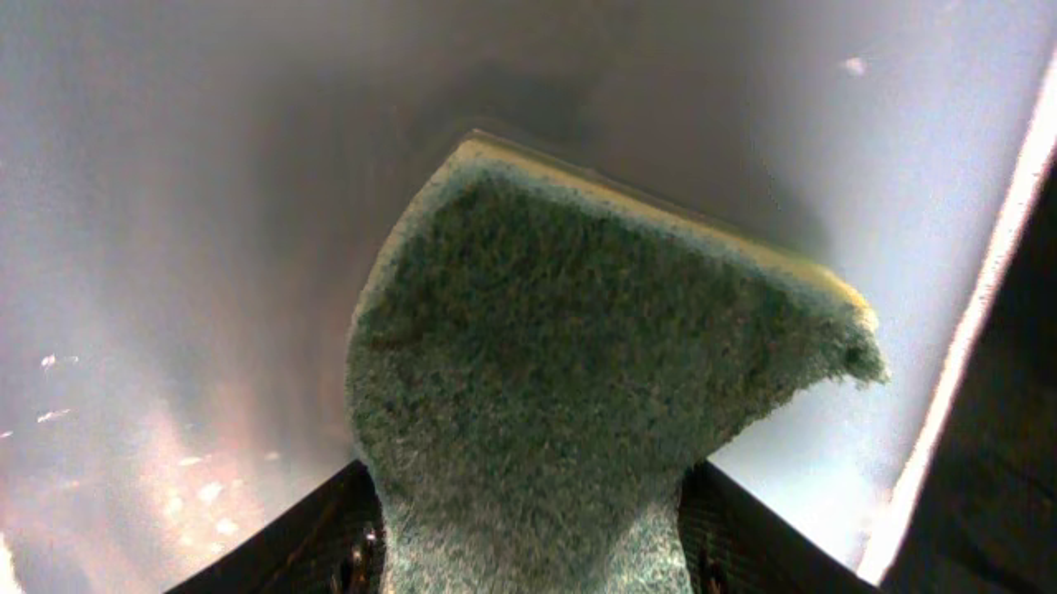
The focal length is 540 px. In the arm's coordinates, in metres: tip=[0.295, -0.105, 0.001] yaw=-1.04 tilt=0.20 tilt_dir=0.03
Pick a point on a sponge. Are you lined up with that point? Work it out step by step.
Sponge: at (577, 363)
Where the gripper would land: (526, 487)
Gap right in the image ≈ 0.006 m
Gap up in the image ≈ 0.028 m
Image right, in the arm's axes = (cos(yaw), sin(yaw)) = (cos(-1.04), sin(-1.04)) = (0.506, -0.862)
Image up, in the arm's axes = (-sin(yaw), cos(yaw)) = (0.862, 0.506)
Move = gap right × image right + gap up × image up = 0.006 × (0.506, -0.862) + 0.028 × (0.862, 0.506) = (0.027, 0.009) m
Goal = tip + move = (0.295, -0.105) + (0.027, 0.009) = (0.322, -0.096) m
Distance to move = √(0.027² + 0.009²) = 0.028 m
Lined up (within 0.02 m)? 0.028 ≥ 0.02, so no
